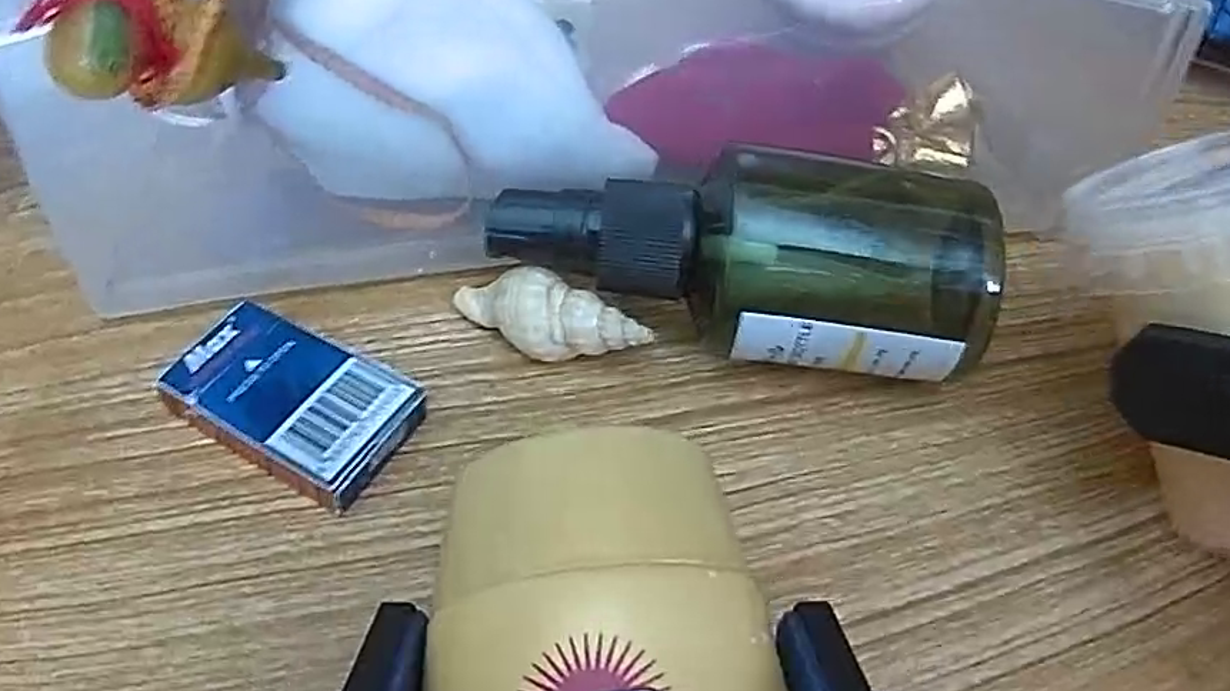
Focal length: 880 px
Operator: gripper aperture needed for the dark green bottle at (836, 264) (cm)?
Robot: 3.9
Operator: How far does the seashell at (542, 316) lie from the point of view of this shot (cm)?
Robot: 16.3
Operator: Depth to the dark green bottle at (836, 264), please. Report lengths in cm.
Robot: 15.0
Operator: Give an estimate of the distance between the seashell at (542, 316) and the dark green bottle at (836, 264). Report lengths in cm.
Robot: 5.5
